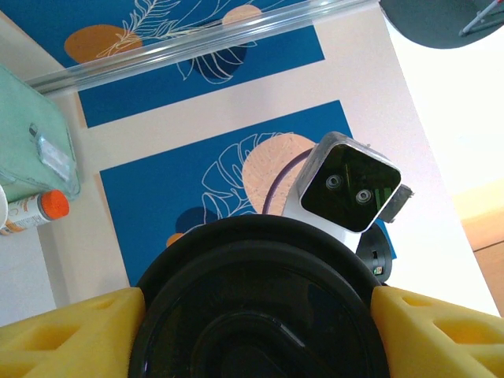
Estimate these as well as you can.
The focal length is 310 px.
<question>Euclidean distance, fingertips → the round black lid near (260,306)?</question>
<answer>About 0.8 centimetres straight-line.</answer>
